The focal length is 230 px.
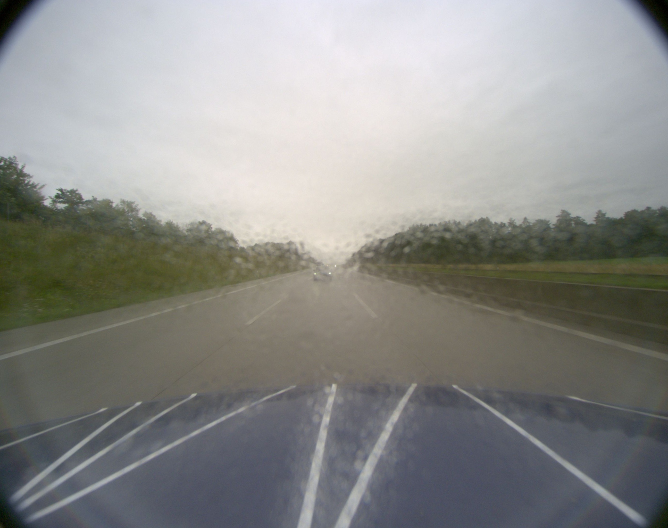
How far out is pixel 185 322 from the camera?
24.2ft

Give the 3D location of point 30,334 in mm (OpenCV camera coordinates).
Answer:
(-8483, 1888, 6515)

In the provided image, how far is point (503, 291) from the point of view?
25.5ft

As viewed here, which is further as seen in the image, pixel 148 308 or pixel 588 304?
pixel 148 308

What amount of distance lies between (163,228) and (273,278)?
19823mm

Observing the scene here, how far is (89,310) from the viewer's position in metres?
9.46

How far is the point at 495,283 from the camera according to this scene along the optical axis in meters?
8.15

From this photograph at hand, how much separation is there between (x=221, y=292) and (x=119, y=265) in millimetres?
9598

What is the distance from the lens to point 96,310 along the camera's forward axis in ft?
30.3

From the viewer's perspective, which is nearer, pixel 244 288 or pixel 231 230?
pixel 244 288

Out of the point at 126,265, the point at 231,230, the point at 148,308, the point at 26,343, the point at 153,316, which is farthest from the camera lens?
the point at 231,230

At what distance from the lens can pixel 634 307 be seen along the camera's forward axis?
442 cm

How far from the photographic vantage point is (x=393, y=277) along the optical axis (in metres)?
21.0

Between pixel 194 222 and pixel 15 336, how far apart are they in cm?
4263

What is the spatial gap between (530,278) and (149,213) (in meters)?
42.6

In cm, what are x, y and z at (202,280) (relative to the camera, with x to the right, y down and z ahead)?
(-1293, 140, 2283)

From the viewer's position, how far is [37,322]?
7.54m

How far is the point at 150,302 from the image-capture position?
11.8 metres

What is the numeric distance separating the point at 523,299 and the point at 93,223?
3424 cm

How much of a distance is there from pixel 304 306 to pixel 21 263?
1617cm

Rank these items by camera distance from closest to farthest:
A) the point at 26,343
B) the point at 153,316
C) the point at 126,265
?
the point at 26,343, the point at 153,316, the point at 126,265

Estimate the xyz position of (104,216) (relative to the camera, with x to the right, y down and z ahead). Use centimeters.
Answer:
(-2501, -540, 2545)
